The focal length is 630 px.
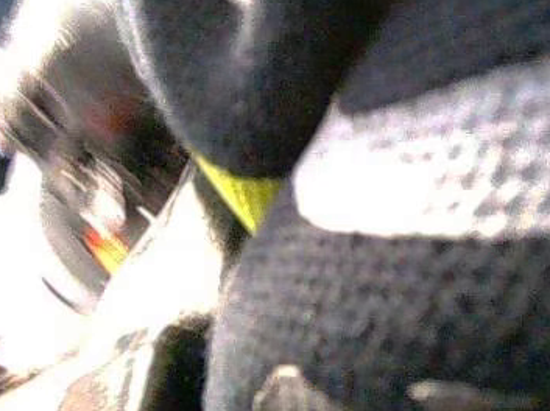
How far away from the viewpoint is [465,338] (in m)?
0.06

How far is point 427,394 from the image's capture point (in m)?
0.06

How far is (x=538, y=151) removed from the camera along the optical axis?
1.96 inches

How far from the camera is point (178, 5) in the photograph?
2.34 inches

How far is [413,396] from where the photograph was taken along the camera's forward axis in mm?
60

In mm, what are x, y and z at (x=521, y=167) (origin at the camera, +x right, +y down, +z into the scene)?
(19, -3, 48)

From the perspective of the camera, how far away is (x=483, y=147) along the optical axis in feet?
0.16

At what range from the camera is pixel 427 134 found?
5.1 cm

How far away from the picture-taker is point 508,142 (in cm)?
4.9

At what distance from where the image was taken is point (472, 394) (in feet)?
0.19

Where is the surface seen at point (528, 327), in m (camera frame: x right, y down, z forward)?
(0.019, 0.009, 0.047)

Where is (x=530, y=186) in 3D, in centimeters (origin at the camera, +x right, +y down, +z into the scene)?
(2.0, -0.1, 4.7)
